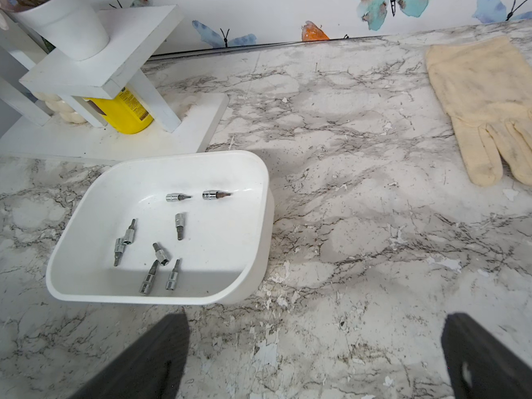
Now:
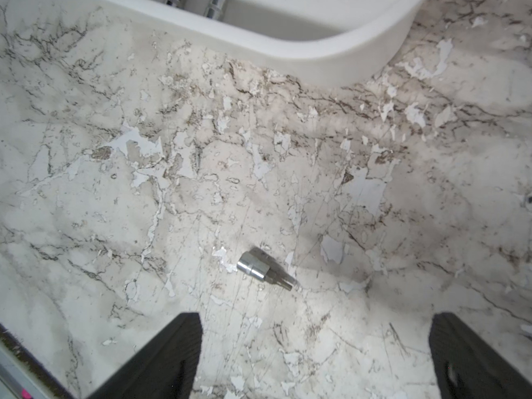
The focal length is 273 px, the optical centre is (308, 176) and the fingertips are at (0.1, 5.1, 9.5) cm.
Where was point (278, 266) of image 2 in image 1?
out of view
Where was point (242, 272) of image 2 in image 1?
out of view
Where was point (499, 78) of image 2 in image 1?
[312, 271]
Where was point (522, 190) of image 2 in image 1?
[337, 320]
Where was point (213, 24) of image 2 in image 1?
[174, 300]
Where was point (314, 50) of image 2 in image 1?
[224, 293]
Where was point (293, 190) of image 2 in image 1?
[227, 371]
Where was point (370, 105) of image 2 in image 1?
[260, 303]
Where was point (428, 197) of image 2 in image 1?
[298, 343]
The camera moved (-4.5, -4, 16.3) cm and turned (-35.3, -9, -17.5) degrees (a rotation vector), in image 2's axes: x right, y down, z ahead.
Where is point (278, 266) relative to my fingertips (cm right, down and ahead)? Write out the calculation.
Same point in image 1: out of view, so can't triangulate
Depth ≈ 16.1 cm
Right of the camera ≈ -1.8 cm
Down from the camera ≈ 5.0 cm
Offset = (right, down, depth) − fingertips = (-1.8, 5.0, 16.1) − (0.1, 5.1, 9.5) = (-1.9, -0.1, 6.6) cm
Between the fingers? no
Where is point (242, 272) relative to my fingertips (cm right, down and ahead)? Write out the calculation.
Same point in image 1: out of view, so can't triangulate
Depth ≈ 15.8 cm
Right of the camera ≈ -3.8 cm
Down from the camera ≈ 5.2 cm
Offset = (right, down, depth) − fingertips = (-3.8, 5.2, 15.8) − (0.1, 5.1, 9.5) = (-3.9, 0.1, 6.3) cm
Between the fingers? no
